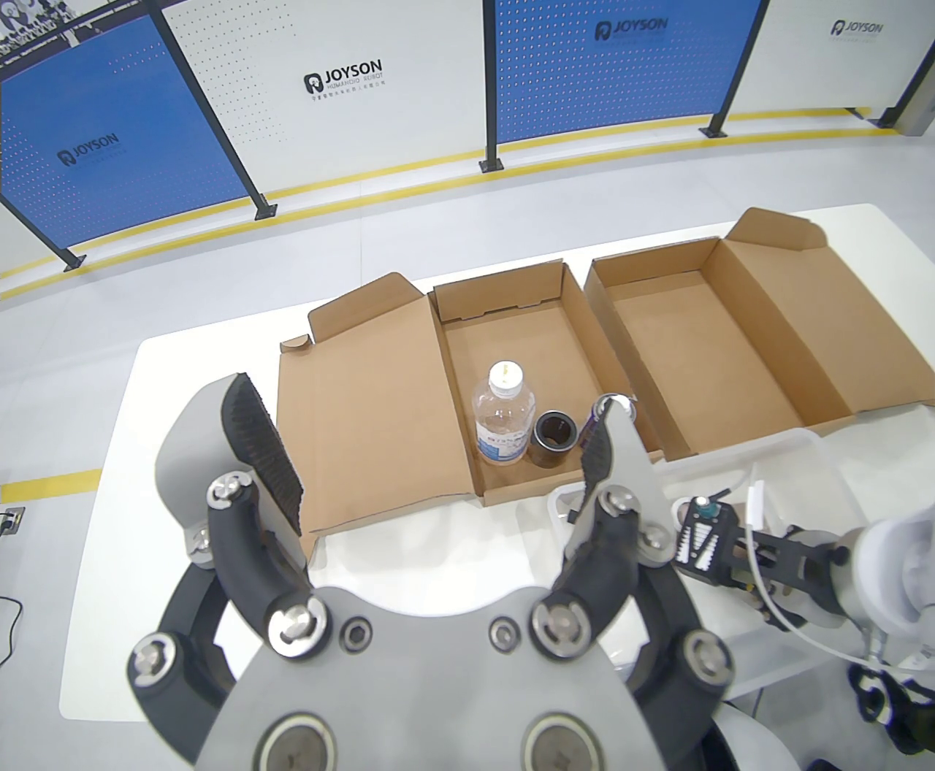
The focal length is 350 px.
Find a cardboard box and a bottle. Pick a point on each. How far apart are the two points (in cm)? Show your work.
Cardboard box: at (375, 400), depth ≈ 48.2 cm
Bottle: at (505, 402), depth ≈ 33.5 cm
Gap across the image ≈ 15.3 cm
Depth gap = 48.2 − 33.5 = 14.7 cm
Straight-line distance = √(gap across the image² + depth gap²) = √(15.3² + 14.7²) = 21.2 cm
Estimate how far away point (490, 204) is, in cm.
201.5
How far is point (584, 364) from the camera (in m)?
0.515
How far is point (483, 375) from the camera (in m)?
0.525
